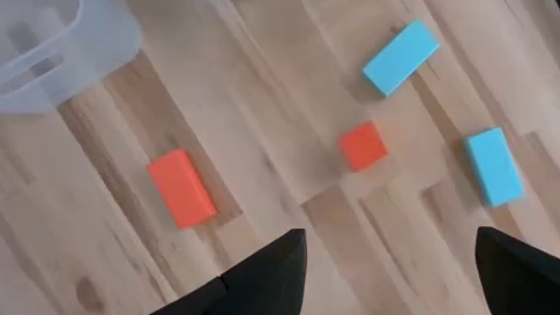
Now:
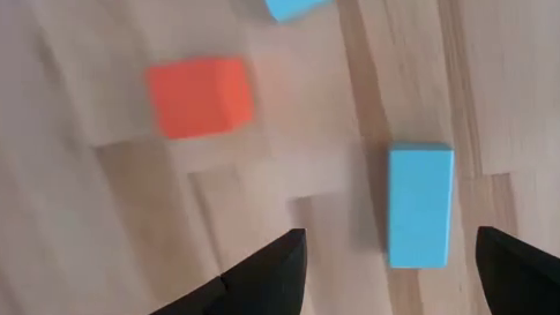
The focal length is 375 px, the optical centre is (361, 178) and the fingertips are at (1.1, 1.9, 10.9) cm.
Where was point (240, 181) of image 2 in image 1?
[388, 193]
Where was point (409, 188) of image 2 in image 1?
[485, 154]
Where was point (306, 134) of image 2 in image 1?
[416, 151]
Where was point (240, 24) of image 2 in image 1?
[363, 107]
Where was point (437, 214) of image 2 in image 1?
[505, 162]
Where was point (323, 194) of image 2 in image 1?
[437, 182]
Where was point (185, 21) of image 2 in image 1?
[335, 116]
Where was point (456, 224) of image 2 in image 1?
[517, 168]
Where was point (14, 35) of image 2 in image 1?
[248, 156]
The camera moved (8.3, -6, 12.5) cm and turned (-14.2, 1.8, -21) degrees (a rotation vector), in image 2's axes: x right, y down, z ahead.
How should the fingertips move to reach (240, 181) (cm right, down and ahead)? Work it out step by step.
In image 1: (388, 193)
Lens distortion: small
Corrected for the turn = (388, 193) rotated by (14.2, -1.8, 21) degrees = (387, 108)
Parallax in x = 387 − 240 = 147 px
Pixels from centre = 387 − 361 = 26 px
Depth = (focal length × move right − pixels from centre × move ahead) / parallax = (375 × 8.3 − 26 × 12.5) / 147 = (3112.5 − 325) / 147 = 2787.5 / 147 = 19.0 cm
Right of the camera = (x − centre x) × depth / focal length = (240 − 361) × 19.0 / 375 = -6.1 cm
Down from the camera = (y − centre y) × depth / focal length = (181 − 178) × 19.0 / 375 = 0.2 cm
From the fingertips = (right, down, depth) − fingertips = (-6.1, 0.2, 19.0) − (1.1, 1.9, 10.9) = (-7.2, -1.7, 8.1) cm
Between the fingers? no
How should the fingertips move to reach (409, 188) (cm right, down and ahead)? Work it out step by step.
In image 1: (485, 154)
Lens distortion: small
Corrected for the turn = (485, 154) rotated by (14.2, -1.8, 21) degrees = (493, 106)
Parallax in x = 493 − 409 = 84 px
Pixels from centre = 493 − 361 = 132 px
Depth = (focal length × move right − pixels from centre × move ahead) / parallax = (375 × 8.3 − 132 × 12.5) / 84 = (3112.5 − 1650) / 84 = 1462.5 / 84 = 17.4 cm
Right of the camera = (x − centre x) × depth / focal length = (409 − 361) × 17.4 / 375 = 2.2 cm
Down from the camera = (y − centre y) × depth / focal length = (188 − 178) × 17.4 / 375 = 0.5 cm
From the fingertips = (right, down, depth) − fingertips = (2.2, 0.5, 17.4) − (1.1, 1.9, 10.9) = (1.1, -1.4, 6.5) cm
Between the fingers? no
